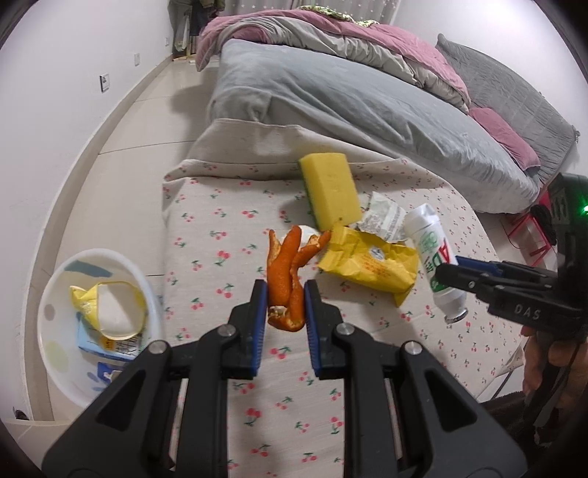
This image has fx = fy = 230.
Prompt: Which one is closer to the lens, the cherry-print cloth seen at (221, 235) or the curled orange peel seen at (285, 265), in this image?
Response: curled orange peel

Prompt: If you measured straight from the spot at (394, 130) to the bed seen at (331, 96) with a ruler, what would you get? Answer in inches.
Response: 4.9

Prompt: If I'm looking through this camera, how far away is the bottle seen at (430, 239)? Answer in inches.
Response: 6.5

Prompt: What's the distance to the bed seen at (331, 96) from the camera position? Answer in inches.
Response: 10.3

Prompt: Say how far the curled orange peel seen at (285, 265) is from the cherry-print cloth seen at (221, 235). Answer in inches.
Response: 5.2

